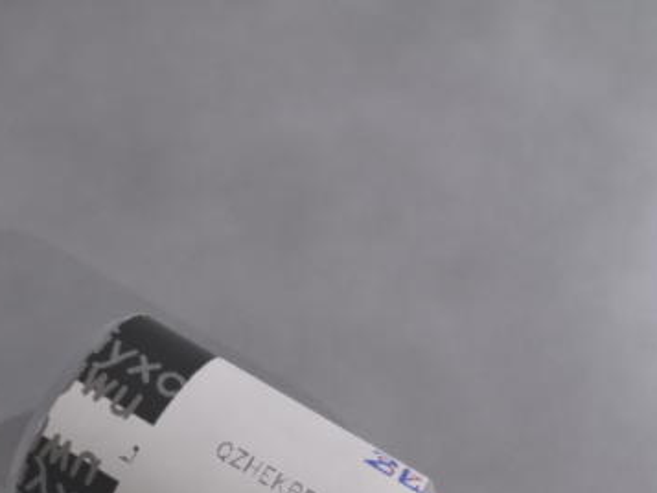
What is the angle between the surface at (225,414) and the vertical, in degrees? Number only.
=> 63
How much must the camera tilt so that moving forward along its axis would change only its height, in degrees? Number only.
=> 23
